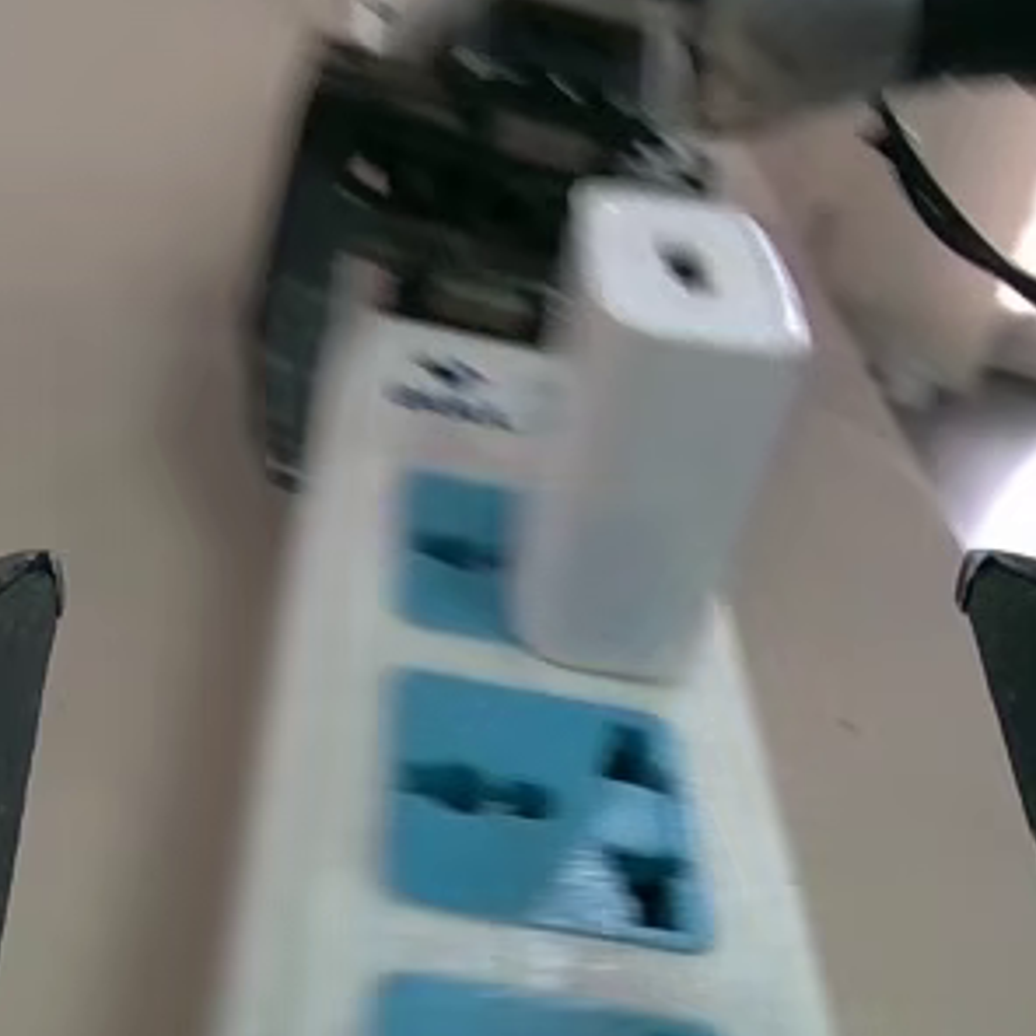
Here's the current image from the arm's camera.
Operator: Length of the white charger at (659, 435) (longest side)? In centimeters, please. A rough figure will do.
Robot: 5
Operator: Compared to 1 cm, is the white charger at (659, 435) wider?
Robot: Yes.
